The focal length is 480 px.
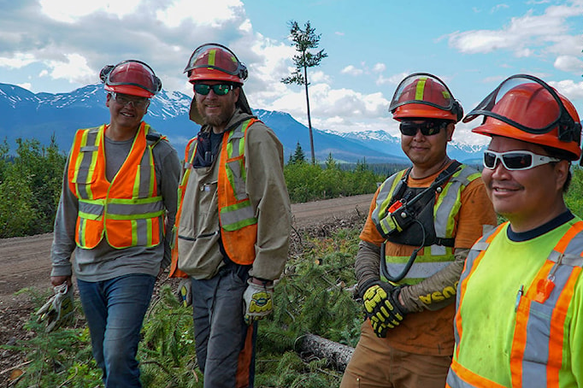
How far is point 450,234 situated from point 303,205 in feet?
47.8

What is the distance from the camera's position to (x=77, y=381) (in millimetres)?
3882

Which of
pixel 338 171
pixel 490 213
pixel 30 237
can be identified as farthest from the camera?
pixel 338 171

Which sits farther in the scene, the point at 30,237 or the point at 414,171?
the point at 30,237

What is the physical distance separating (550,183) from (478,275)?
39 centimetres

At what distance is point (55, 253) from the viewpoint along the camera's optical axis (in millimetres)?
3477

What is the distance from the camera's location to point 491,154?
160 cm

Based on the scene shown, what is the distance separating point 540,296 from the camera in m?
1.41

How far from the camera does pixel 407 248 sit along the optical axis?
2.59 meters

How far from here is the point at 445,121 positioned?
2.58 meters

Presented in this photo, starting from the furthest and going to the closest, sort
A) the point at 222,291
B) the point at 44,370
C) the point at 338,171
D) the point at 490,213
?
the point at 338,171
the point at 44,370
the point at 222,291
the point at 490,213

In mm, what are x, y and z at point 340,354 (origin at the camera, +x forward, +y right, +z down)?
(3835, 392, 1278)

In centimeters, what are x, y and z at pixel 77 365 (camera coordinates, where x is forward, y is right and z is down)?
(402, -180, 144)

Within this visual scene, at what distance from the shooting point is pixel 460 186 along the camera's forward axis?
2479 mm

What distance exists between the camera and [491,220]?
2.41 m

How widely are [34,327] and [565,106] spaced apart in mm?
3823

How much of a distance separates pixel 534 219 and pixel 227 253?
5.97 feet

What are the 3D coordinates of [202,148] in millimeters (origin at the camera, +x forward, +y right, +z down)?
(3147, -593, -304)

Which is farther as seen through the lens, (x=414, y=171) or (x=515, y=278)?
(x=414, y=171)

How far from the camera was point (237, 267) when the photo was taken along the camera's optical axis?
2.96 meters

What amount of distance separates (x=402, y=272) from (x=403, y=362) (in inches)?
18.1

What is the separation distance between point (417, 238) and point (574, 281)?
120 cm

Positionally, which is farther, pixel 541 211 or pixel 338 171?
pixel 338 171
